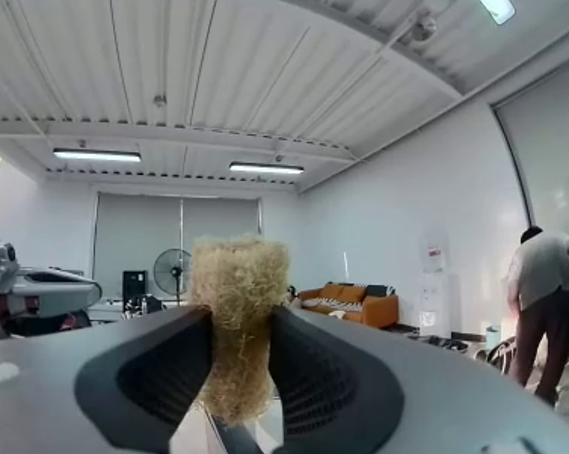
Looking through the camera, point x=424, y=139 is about 9 feet away.
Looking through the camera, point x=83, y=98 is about 5 feet away.
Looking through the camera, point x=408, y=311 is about 10 feet away.
